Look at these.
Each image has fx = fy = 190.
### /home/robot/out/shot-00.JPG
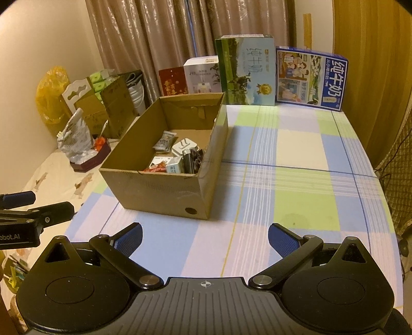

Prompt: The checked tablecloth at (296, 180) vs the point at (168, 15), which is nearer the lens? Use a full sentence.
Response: Out of the checked tablecloth at (296, 180) and the point at (168, 15), closest to the camera is the checked tablecloth at (296, 180).

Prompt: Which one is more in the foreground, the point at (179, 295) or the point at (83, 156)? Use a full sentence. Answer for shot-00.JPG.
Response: Of the point at (179, 295) and the point at (83, 156), nearest the camera position is the point at (179, 295).

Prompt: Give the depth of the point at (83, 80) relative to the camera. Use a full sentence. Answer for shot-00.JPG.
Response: The distance from the camera to the point at (83, 80) is 1256 mm.

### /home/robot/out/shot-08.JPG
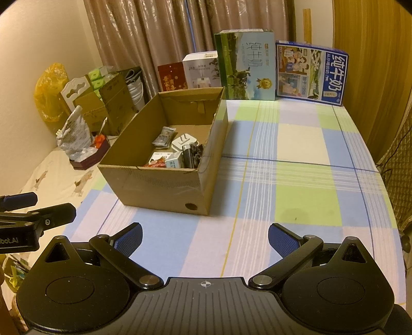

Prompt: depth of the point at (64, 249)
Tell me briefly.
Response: The depth of the point at (64, 249) is 64 mm.

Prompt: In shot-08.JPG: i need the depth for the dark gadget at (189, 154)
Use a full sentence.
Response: The photo places the dark gadget at (189, 154) at a depth of 460 mm.

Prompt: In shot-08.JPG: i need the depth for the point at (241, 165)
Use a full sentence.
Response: The point at (241, 165) has a depth from the camera of 469 mm.

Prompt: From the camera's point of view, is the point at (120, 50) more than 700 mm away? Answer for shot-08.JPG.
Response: yep

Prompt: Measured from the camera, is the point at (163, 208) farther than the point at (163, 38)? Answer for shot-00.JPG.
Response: nope

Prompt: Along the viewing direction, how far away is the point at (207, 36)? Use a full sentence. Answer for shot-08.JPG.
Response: The point at (207, 36) has a depth from the camera of 1242 mm.

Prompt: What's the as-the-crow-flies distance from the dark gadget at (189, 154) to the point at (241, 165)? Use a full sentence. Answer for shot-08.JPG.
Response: The distance separating the dark gadget at (189, 154) and the point at (241, 165) is roughly 129 mm.

